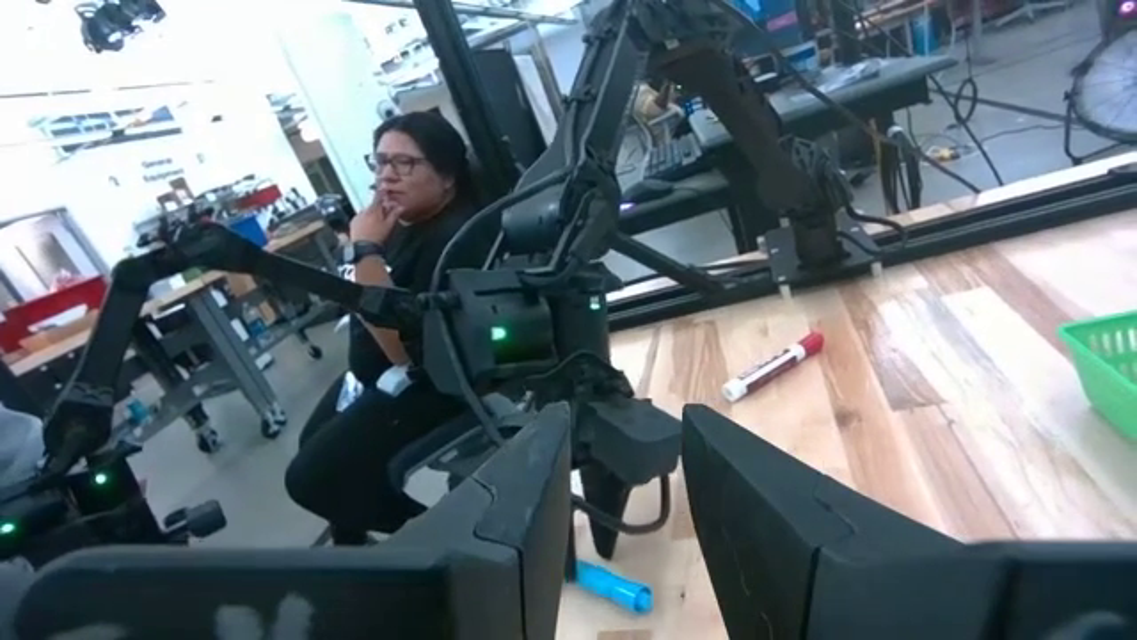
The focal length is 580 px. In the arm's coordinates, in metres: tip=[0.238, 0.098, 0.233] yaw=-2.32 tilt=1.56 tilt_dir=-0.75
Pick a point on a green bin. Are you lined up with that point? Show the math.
Green bin: pixel (1098, 338)
Going straight down, the gripper lands: below the picture
Gap right in the picture ≈ 0.306 m
Gap up in the picture ≈ 0.264 m
Picture right, in the arm's axes = (cos(yaw), sin(yaw)) = (cos(-2.32), sin(-2.32)) = (-0.681, -0.732)
Picture up, in the arm's axes = (-sin(yaw), cos(yaw)) = (0.732, -0.681)
Move = gap right × picture right + gap up × picture up = 0.306 × (-0.681, -0.732) + 0.264 × (0.732, -0.681) = (-0.015, -0.404) m
Target = tip + move = (0.238, 0.098) + (-0.015, -0.404) = (0.223, -0.306) m
Distance to move = √((-0.015)² + (-0.404)²) = 0.404 m
Lined up (within 0.02 m)? 0.404 ≥ 0.02, so no
